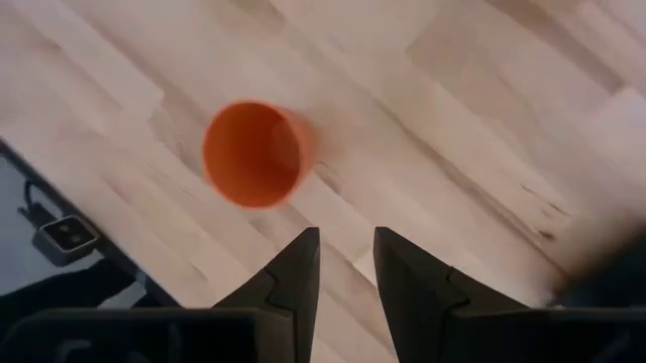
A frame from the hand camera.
How far is the orange-red cup displaced sideways from the gripper fingers? A rough figure will do.
left 69 mm

How much reach is still needed along the approach axis to get level with the orange-red cup? A rough figure will do.
213 mm

